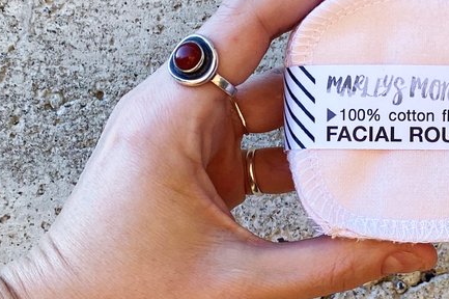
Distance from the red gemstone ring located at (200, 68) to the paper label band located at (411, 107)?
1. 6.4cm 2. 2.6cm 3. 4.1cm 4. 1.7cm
1.

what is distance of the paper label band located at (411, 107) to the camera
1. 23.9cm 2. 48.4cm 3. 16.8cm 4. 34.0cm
4.

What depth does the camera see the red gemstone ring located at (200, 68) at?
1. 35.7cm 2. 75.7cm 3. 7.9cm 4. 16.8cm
1.

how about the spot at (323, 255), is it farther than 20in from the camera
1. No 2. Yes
1.

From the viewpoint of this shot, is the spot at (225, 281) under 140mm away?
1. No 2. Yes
1.

